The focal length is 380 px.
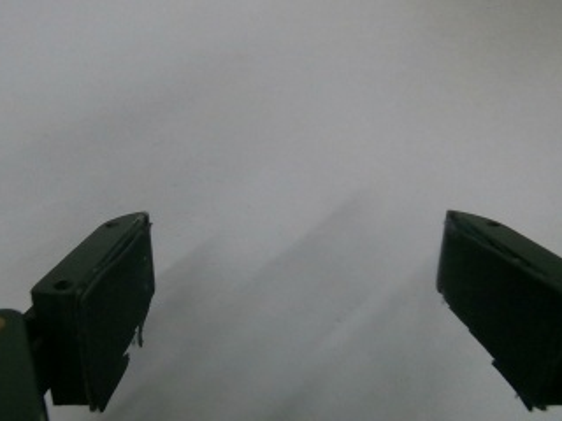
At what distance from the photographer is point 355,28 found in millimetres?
175

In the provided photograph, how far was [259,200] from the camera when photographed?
0.135m

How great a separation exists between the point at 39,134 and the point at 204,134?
0.200ft

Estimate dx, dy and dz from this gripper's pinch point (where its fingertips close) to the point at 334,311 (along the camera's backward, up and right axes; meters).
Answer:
(-0.009, -0.025, 0.015)

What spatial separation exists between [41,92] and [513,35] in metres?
0.209

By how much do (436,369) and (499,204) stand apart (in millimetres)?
66

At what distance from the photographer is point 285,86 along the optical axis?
0.157 meters

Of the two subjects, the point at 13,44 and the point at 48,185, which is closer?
the point at 48,185

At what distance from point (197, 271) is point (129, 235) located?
0.159 ft

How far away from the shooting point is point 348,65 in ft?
0.542

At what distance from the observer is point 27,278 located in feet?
0.375

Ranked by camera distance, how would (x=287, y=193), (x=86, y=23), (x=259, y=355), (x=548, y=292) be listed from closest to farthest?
(x=548, y=292)
(x=259, y=355)
(x=287, y=193)
(x=86, y=23)

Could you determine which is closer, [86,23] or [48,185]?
[48,185]

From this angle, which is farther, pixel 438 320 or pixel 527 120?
pixel 527 120

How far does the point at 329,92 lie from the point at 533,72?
3.70 inches

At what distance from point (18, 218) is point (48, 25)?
0.090m

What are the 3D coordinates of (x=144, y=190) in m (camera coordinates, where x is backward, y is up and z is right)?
(-0.131, 0.007, -0.048)

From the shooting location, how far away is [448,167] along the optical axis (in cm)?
15.0

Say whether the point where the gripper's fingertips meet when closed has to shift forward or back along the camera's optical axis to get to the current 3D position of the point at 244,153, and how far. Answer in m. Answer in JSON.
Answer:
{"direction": "forward", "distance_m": 0.028}

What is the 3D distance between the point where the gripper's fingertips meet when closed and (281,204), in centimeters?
2.4

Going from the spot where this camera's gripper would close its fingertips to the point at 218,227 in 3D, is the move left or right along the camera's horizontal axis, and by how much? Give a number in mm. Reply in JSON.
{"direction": "left", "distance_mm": 23}

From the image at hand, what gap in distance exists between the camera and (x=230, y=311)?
0.389ft

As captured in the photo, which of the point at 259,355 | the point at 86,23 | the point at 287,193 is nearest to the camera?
the point at 259,355

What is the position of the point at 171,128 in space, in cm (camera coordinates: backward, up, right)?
(-14.2, 3.1, -4.2)

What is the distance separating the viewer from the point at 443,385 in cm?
11.8

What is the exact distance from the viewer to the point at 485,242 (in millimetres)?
82

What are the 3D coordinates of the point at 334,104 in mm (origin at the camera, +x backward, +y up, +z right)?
(-156, 43, 21)
